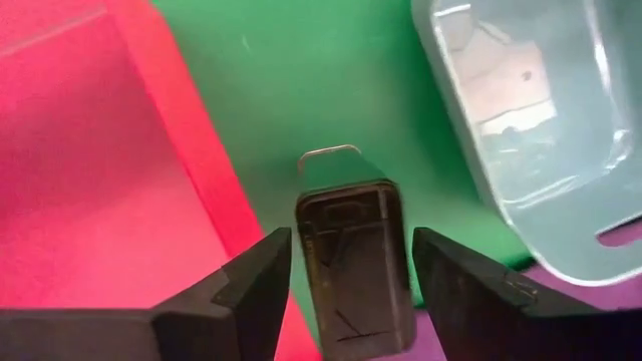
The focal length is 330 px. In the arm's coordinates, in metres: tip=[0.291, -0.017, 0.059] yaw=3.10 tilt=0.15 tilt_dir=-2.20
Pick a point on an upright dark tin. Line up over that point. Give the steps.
Upright dark tin: at (353, 255)
Where the gripper would land: (354, 240)
Offset right in the picture ≈ 0.000 m
Offset up in the picture ≈ -0.005 m
Picture right, in the arm's axes = (cos(yaw), sin(yaw)) = (cos(3.10), sin(3.10)) = (-0.999, 0.042)
Picture up, in the arm's axes = (-sin(yaw), cos(yaw)) = (-0.042, -0.999)
Move = offset right × picture right + offset up × picture up = 0.000 × (-0.999, 0.042) + (-0.005) × (-0.042, -0.999) = (0.000, 0.005) m
Target = tip + move = (0.291, -0.017) + (0.000, 0.005) = (0.291, -0.012) m
Length of the move = √(0.000² + 0.005²) = 0.005 m
Lined up already (within 0.02 m)? 0.005 < 0.02, so yes
